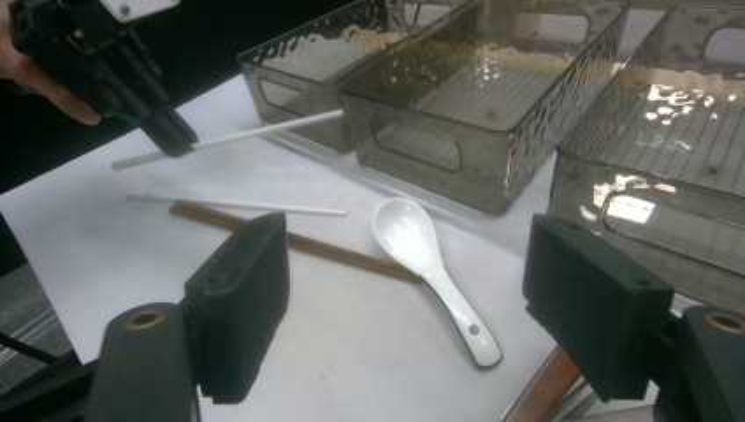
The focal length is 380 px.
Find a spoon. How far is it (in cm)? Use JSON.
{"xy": [401, 224], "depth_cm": 28.5}
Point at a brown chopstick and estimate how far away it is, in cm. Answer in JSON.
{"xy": [185, 208], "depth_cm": 35.3}
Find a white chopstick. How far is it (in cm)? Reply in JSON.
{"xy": [327, 116], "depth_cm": 35.5}
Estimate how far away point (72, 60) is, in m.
0.26
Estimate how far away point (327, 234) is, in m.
0.31
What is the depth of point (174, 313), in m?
0.06
